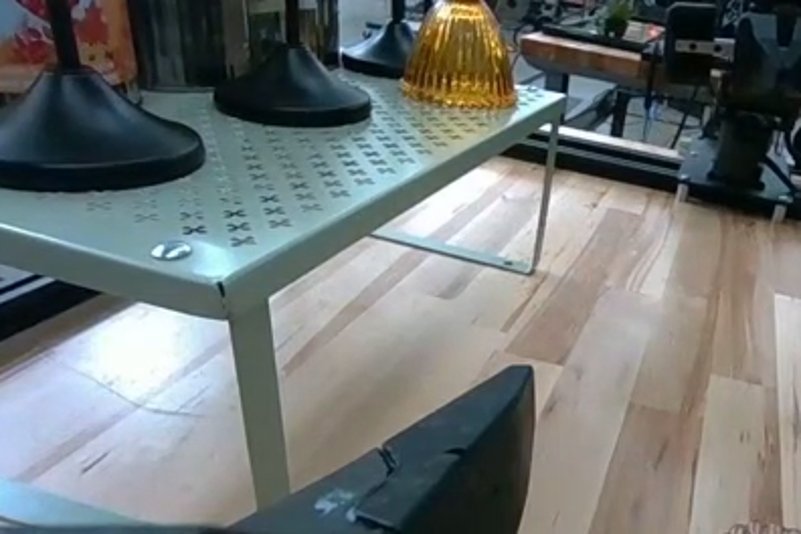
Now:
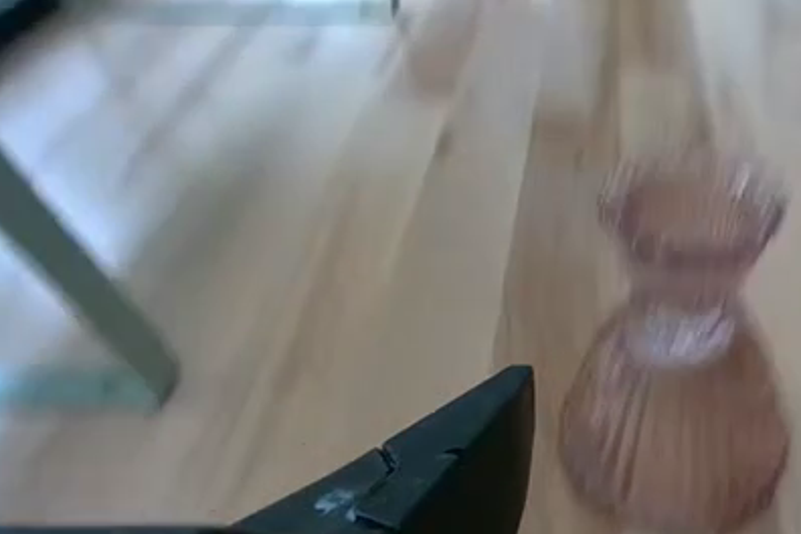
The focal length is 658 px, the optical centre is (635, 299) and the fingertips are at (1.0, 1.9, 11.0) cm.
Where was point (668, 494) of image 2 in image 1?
out of view
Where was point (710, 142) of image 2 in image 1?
[780, 465]
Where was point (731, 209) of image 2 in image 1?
out of view
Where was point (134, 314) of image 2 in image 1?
[286, 479]
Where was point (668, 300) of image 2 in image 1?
out of view
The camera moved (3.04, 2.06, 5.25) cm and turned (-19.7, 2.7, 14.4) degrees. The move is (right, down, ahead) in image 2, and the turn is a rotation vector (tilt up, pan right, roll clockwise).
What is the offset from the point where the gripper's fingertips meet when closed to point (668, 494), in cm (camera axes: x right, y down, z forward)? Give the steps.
Match in image 1: out of view, so can't triangulate
Estimated depth ~ 19.6 cm
Right of the camera = (x - centre x) * depth / focal length = (668 - 635) * 19.6 / 658 = 1.0 cm
Down from the camera = (y - centre y) * depth / focal length = (494 - 299) * 19.6 / 658 = 5.8 cm
From the fingertips = (right, down, depth) - fingertips = (1.0, 5.8, 19.6) - (1.0, 1.9, 11.0) = (0.0, 3.9, 8.6) cm
Is that point where the fingertips would close? no
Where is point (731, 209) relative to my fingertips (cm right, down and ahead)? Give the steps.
Match in image 1: out of view, so can't triangulate
Estimated depth ~ 14.5 cm
Right of the camera = (x - centre x) * depth / focal length = (731 - 635) * 14.5 / 658 = 2.1 cm
Down from the camera = (y - centre y) * depth / focal length = (209 - 299) * 14.5 / 658 = -2.0 cm
From the fingertips = (right, down, depth) - fingertips = (2.1, -2.0, 14.5) - (1.0, 1.9, 11.0) = (1.1, -3.9, 3.5) cm
Is that point where the fingertips would close? no
